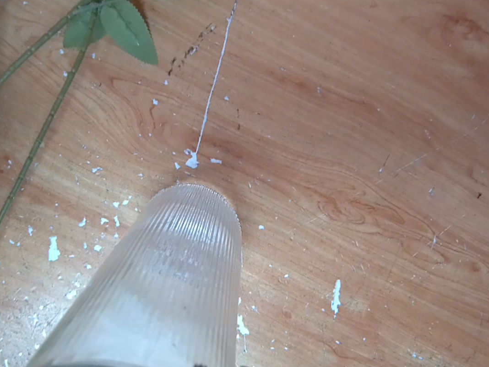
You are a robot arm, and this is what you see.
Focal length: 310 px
Prompt: To make the centring error on the leaf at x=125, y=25 worse, should the camera be rotated right or left?
Response: right

Prompt: Moving the leaf away from the photo's centre by pulling: which side is the puller on, right or left?
Response: left

